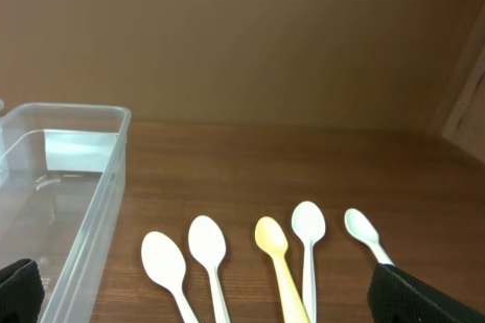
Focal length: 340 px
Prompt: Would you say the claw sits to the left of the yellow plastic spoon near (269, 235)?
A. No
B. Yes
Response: B.

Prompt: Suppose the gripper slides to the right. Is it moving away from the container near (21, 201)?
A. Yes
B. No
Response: A.

